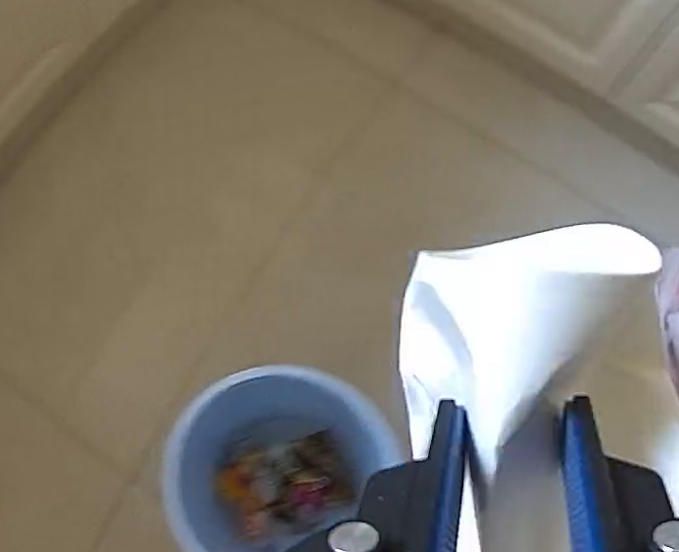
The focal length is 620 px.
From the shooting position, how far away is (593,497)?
0.08m

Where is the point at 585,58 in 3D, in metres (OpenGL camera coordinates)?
(0.405, 0.375, -0.953)

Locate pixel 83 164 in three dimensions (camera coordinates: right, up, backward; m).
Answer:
(-0.433, 0.174, -0.959)

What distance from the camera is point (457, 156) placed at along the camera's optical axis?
3.365 feet

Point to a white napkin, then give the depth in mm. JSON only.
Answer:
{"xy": [517, 352], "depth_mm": 111}

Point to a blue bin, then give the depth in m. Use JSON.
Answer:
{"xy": [276, 475], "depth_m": 0.788}

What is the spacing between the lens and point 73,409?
83.4 centimetres

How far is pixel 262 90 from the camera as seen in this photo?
3.392 feet

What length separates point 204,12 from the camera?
107.9cm

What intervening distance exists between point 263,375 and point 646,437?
0.54 m

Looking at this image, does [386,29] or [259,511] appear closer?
[259,511]

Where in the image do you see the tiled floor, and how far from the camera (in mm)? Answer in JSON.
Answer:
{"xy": [182, 170], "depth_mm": 972}

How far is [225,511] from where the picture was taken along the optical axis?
75.4 cm

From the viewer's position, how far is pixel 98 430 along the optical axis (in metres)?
0.83

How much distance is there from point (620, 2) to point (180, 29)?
765mm

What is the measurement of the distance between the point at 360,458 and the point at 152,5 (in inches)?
33.79

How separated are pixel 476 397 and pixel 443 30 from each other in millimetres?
1115

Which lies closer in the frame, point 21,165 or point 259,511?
point 259,511

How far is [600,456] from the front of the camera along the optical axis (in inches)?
3.51

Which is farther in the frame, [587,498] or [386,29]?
[386,29]
